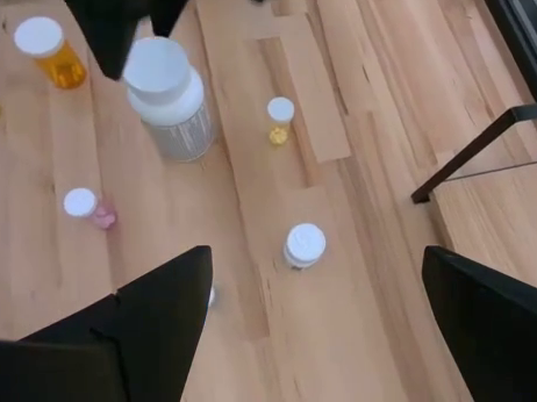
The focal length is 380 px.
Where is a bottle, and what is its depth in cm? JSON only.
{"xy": [162, 77], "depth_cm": 29.4}
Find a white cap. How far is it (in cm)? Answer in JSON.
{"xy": [40, 36], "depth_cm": 36.9}
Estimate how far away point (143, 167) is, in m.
0.406
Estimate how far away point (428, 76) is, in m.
0.469
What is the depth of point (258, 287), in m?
0.377
